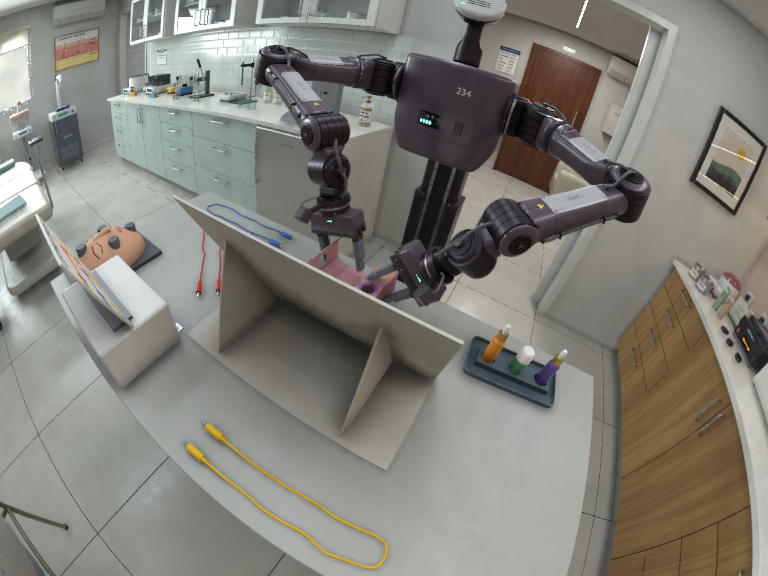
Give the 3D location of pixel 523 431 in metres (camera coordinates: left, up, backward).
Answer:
(-0.247, -0.254, -0.496)

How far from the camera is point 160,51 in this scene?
7.873 feet

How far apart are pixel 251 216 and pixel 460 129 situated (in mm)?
604

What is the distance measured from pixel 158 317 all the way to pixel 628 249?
2248 mm

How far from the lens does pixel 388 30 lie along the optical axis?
1.452 meters

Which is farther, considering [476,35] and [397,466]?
[476,35]

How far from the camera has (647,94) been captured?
110.7cm

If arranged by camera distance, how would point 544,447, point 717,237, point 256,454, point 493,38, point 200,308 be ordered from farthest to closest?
point 493,38, point 717,237, point 200,308, point 544,447, point 256,454

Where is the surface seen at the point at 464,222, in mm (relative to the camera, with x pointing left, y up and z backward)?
(-777, 632, -3003)

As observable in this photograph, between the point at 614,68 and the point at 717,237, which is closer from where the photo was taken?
the point at 717,237

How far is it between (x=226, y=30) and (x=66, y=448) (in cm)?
324.3

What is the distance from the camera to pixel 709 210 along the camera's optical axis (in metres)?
1.181

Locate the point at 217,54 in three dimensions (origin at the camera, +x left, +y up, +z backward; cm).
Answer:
(154.7, 216.9, -216.1)

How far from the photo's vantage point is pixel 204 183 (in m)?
2.258

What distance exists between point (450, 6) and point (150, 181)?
317.8 cm

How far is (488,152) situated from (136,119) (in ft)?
11.519

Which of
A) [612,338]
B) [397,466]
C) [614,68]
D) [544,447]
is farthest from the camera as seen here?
[614,68]

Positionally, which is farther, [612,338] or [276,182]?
[612,338]

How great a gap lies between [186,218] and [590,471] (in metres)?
2.086

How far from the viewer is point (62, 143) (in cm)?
244.8

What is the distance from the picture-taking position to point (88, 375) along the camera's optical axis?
1.126 metres

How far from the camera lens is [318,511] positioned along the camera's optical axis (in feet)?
1.157

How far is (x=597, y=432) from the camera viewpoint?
146.1 cm
